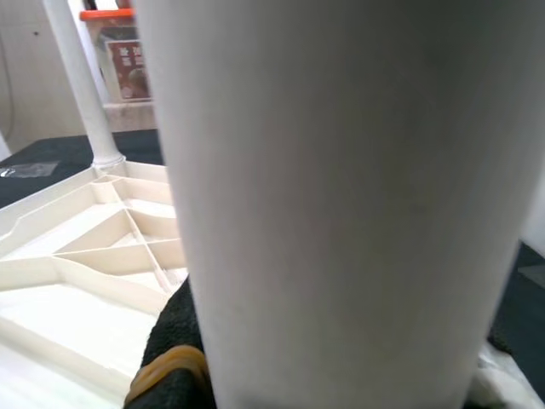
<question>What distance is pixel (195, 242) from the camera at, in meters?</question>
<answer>Roughly 0.062 m from the viewpoint.</answer>
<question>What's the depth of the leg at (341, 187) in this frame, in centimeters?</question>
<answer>Depth: 4.7 cm.</answer>
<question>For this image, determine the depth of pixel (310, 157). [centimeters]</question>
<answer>That's 4.7 cm.</answer>
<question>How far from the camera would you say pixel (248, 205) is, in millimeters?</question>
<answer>Its depth is about 52 mm.</answer>
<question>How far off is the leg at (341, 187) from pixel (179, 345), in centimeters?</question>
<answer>My estimate is 4.8 cm.</answer>
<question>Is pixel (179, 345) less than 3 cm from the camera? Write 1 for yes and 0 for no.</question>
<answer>0</answer>
